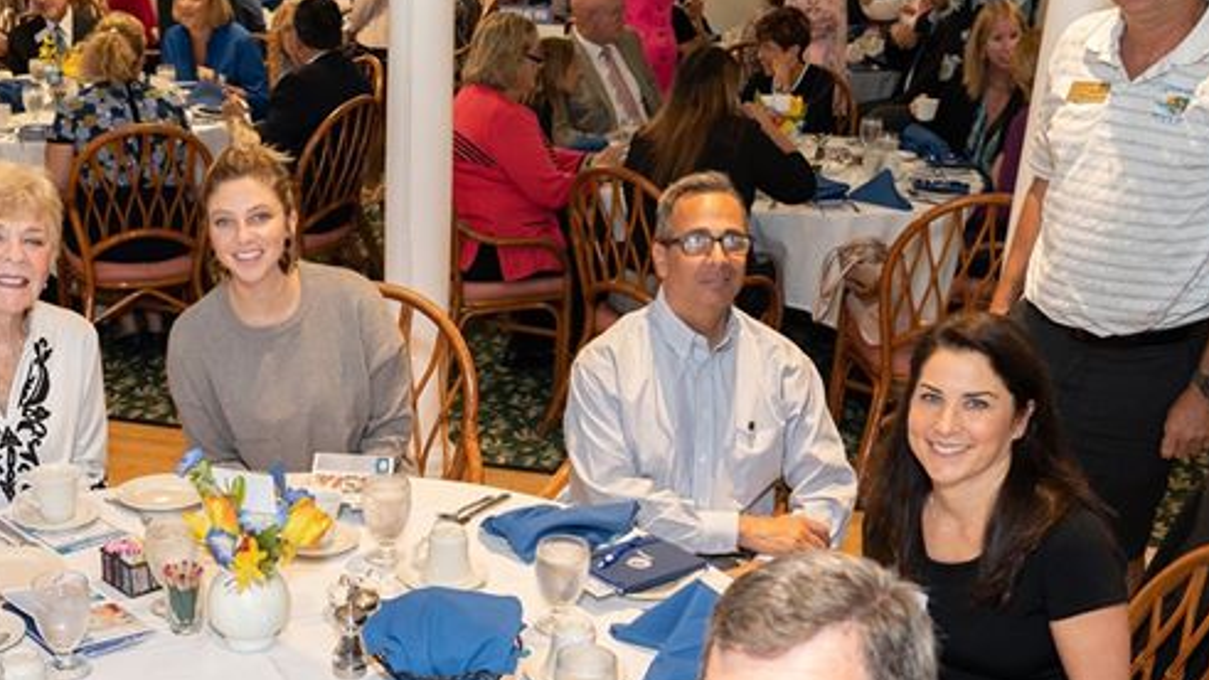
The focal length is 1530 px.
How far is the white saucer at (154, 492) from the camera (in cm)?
292.6
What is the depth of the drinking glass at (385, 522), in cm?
266.8
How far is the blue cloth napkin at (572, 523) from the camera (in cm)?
272.1
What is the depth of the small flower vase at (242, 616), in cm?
235.4
